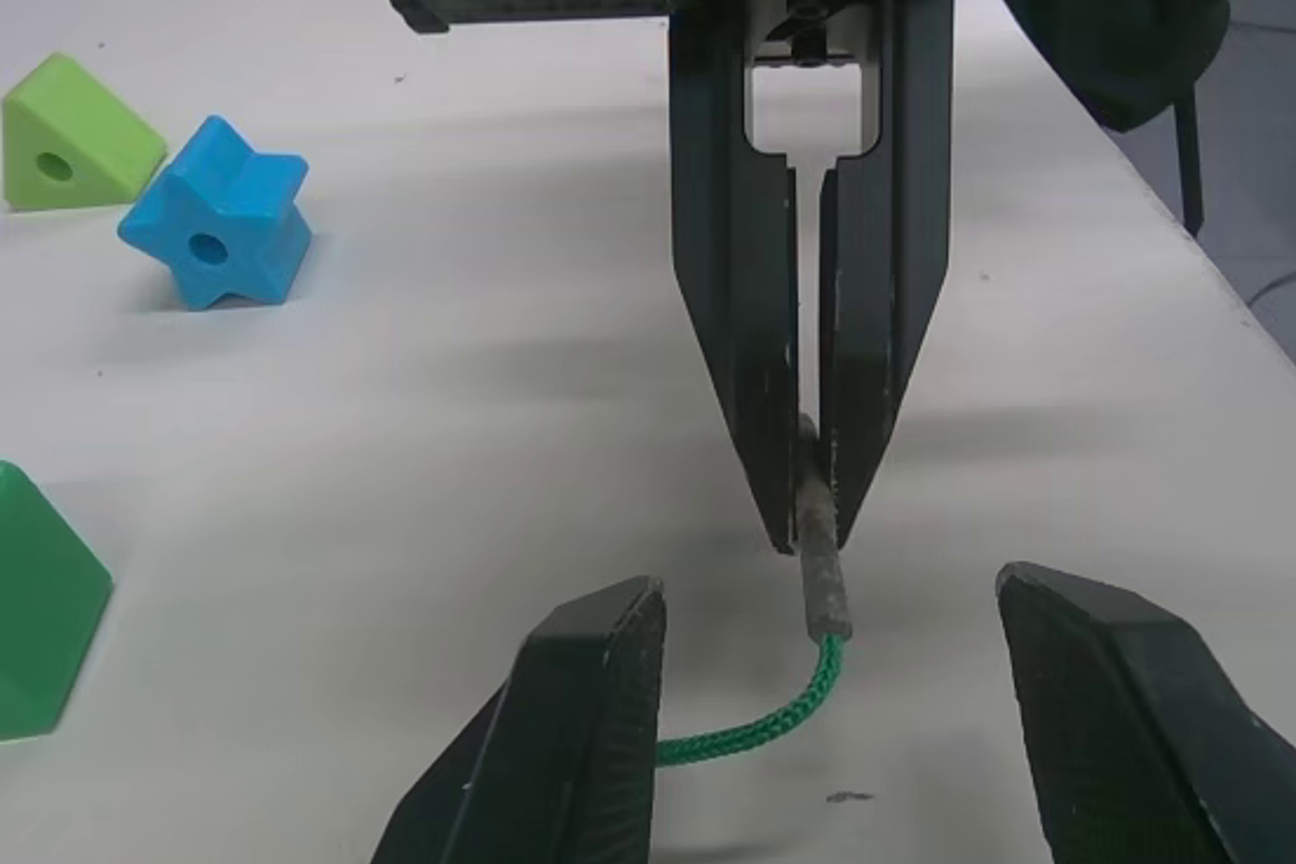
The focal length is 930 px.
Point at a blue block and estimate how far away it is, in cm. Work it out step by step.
Pixel: (217, 214)
Opposite edges: (178, 288), (291, 156)
Apparent size = √((291 − 178)² + (288 − 156)²) = 174 px
True size ≈ 3.9 cm
Depth = focal length × true size ÷ apparent size = 930 × 3.9 ÷ 174 = 20.8 cm
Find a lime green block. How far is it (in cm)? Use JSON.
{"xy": [81, 149], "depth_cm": 23.1}
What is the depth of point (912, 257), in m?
0.117
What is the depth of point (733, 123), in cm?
11.6
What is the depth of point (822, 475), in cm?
12.5
